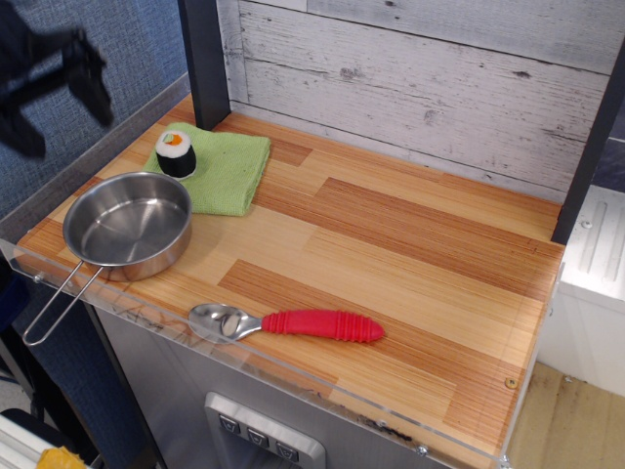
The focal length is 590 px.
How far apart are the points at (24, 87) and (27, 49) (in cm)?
2.6
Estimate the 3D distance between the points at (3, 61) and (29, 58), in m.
0.02
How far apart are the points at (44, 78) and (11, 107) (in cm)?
3.0
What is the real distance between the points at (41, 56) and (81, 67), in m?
0.02
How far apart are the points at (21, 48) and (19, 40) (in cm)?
0.6
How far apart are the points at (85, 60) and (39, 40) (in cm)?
2.9
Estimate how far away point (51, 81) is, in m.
0.38
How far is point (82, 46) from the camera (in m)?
0.37
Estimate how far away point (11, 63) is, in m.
0.35
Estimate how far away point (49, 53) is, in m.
0.36
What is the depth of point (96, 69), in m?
0.38
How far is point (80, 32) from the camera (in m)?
0.36
